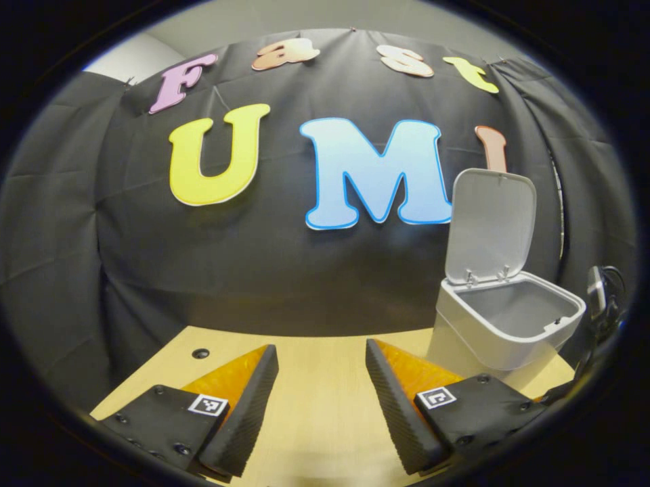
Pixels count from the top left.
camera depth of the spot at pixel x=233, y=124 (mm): 523
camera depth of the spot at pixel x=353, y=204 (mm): 559
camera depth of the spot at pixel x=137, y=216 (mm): 584
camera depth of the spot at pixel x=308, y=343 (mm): 656
